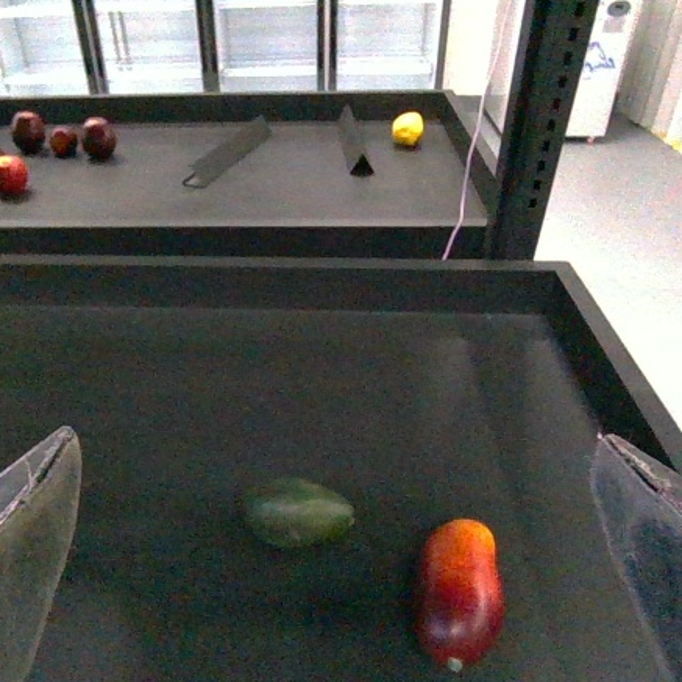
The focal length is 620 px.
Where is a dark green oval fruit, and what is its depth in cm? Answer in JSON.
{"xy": [292, 511], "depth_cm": 52.5}
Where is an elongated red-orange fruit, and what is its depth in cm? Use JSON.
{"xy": [462, 607], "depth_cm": 44.8}
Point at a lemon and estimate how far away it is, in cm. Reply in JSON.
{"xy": [406, 128], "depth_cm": 138.2}
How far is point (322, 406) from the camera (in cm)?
70.1
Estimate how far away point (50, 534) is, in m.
0.087
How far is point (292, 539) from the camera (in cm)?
52.4
